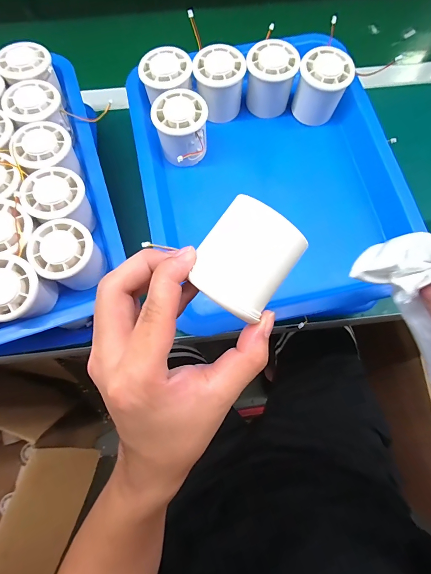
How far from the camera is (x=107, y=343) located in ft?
0.556

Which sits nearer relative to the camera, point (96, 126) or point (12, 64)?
point (12, 64)

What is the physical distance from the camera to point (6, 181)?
301 millimetres

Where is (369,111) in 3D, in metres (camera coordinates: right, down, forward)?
(0.170, -0.193, 0.346)

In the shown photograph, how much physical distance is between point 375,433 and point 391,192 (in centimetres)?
38.7

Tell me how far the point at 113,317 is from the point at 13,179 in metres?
0.227

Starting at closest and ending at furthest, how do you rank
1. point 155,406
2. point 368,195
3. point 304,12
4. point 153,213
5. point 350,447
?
point 155,406
point 153,213
point 368,195
point 350,447
point 304,12

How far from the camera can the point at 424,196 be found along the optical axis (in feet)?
1.517

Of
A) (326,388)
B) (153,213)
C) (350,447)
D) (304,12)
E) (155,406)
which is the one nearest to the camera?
(155,406)

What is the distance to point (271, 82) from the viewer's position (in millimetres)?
336

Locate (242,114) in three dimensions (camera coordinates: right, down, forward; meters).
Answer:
(0.034, -0.214, 0.388)

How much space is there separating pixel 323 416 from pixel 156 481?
0.387 metres

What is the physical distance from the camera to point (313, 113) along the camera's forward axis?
0.357 metres

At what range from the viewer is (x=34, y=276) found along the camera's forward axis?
27.2 cm

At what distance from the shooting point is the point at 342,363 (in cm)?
54.9

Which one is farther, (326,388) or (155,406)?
(326,388)

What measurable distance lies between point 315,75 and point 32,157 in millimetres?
300

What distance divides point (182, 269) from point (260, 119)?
0.301 metres

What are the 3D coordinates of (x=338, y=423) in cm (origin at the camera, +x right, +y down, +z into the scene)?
(19.5, 21.6, 49.7)

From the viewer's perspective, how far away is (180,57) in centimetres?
33.7

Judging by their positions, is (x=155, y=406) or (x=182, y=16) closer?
(x=155, y=406)

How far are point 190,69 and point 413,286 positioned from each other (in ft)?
1.020

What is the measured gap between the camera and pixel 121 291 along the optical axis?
6.78 inches
